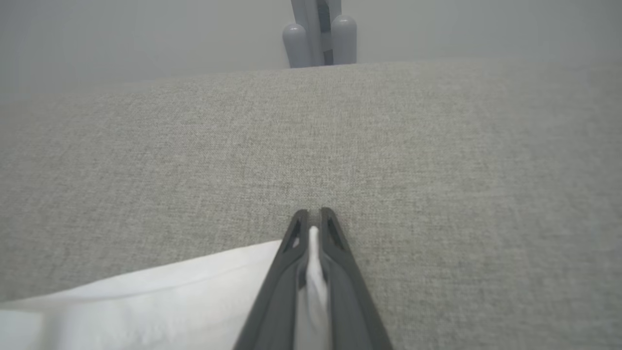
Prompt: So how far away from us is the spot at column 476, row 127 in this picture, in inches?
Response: Approx. 4.9in.

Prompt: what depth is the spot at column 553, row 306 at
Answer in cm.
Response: Approx. 8.1cm.

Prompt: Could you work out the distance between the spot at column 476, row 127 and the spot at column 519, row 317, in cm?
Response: Approx. 8.8cm.

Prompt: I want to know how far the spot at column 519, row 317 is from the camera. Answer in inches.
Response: Approx. 3.2in.

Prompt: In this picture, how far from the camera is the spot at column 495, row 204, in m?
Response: Approx. 0.103m.

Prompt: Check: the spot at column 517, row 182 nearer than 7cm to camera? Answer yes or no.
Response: No.

